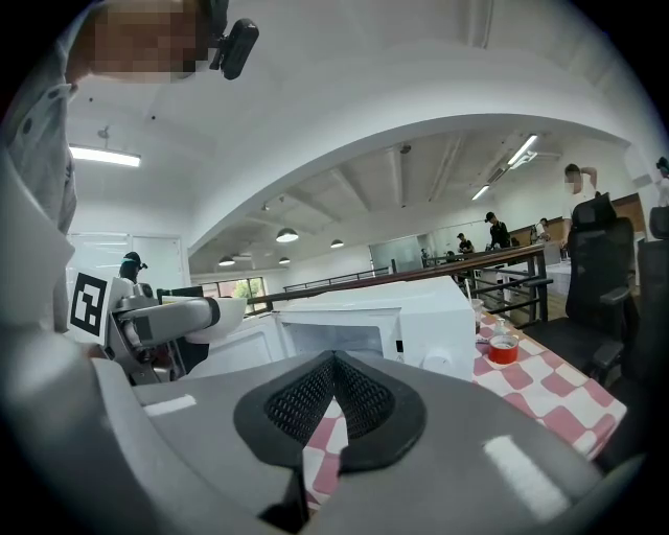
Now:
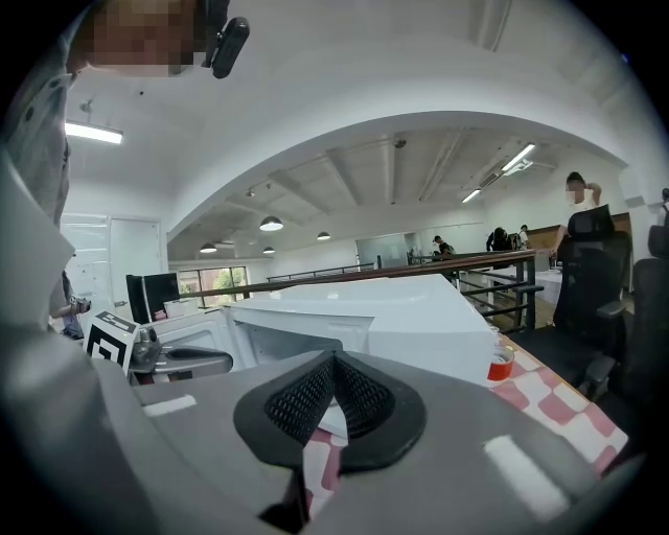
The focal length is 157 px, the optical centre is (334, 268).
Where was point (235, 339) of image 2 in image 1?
[283, 340]
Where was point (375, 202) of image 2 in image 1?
[386, 206]
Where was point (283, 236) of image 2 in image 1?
[298, 246]
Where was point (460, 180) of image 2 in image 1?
[468, 177]
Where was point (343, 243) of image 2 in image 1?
[356, 250]
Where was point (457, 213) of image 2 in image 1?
[468, 211]
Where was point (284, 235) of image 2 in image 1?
[299, 245]
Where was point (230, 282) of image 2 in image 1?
[248, 293]
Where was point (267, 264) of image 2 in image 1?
[283, 274]
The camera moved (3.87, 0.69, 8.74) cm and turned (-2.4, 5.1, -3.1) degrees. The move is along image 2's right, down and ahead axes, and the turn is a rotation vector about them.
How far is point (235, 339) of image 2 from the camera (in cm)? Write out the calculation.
In image 1: (283, 340)
Lens distortion: too large to triangulate
Estimated depth: about 31.2 cm
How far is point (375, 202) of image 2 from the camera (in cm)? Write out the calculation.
In image 1: (386, 206)
Lens distortion: small
Corrected for the turn = (386, 206) rotated by (2.4, -5.1, 3.1) degrees = (375, 203)
Shift in y = 203 - 202 = 1 px, too small to triangulate
Estimated depth: about 549.3 cm
